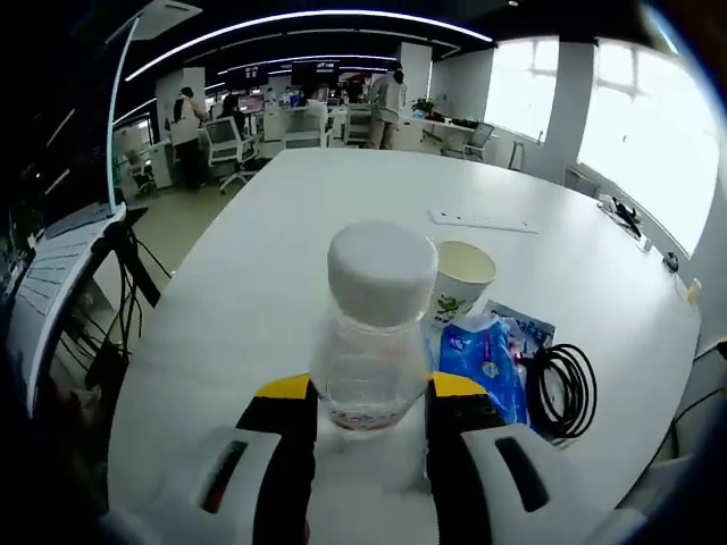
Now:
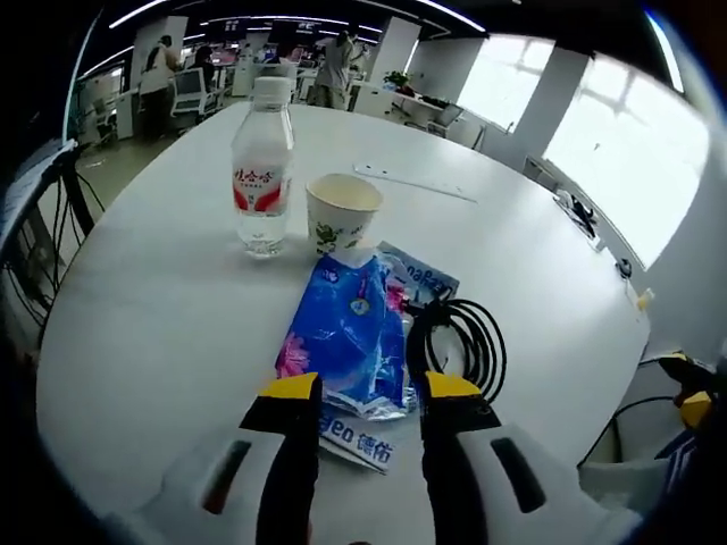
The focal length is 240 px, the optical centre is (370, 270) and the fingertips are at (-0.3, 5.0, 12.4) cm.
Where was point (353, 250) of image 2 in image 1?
[472, 315]
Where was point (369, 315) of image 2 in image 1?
[500, 376]
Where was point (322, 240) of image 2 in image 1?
[443, 309]
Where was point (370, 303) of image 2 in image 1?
[499, 365]
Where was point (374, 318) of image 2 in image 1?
[504, 378]
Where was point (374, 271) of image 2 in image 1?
[499, 336]
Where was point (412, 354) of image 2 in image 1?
[530, 401]
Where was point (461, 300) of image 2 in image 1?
[561, 344]
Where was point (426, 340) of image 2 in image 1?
[542, 388]
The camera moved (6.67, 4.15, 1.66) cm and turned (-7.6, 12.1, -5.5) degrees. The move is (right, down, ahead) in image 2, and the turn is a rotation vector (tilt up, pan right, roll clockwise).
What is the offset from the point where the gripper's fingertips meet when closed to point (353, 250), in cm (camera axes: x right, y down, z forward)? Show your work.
In image 1: (472, 315)
Lens distortion: too large to triangulate
Estimated depth ~ 24.4 cm
Right of the camera = (x - centre x) * depth / focal length = (353 - 370) * 24.4 / 240 = -1.7 cm
Down from the camera = (y - centre y) * depth / focal length = (250 - 270) * 24.4 / 240 = -2.0 cm
Offset = (right, down, depth) - fingertips = (-1.7, -2.0, 24.4) - (-0.3, 5.0, 12.4) = (-1.4, -7.0, 12.0) cm
Is that point where the fingertips would close? no
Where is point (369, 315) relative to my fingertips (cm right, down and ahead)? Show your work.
In image 1: (500, 376)
Lens distortion: too large to triangulate
Estimated depth ~ 18.7 cm
Right of the camera = (x - centre x) * depth / focal length = (369 - 370) * 18.7 / 240 = -0.1 cm
Down from the camera = (y - centre y) * depth / focal length = (315 - 270) * 18.7 / 240 = 3.5 cm
Offset = (right, down, depth) - fingertips = (-0.1, 3.5, 18.7) - (-0.3, 5.0, 12.4) = (0.2, -1.5, 6.3) cm
Is that point where the fingertips would close? no
